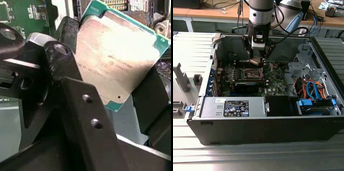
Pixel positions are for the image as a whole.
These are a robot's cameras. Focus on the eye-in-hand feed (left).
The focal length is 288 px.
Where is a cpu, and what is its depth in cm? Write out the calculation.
Position in the image: (116, 53)
Edge pixels: (79, 25), (143, 77)
Size in the image = √((143 − 79)² + (77 − 25)²) = 82 px
True size ≈ 4.2 cm
Depth = focal length × true size ÷ size in the image = 288 × 4.2 ÷ 82 = 14.8 cm
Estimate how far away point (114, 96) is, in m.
0.152
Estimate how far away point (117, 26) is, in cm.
13.7
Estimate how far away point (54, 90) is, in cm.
9.8
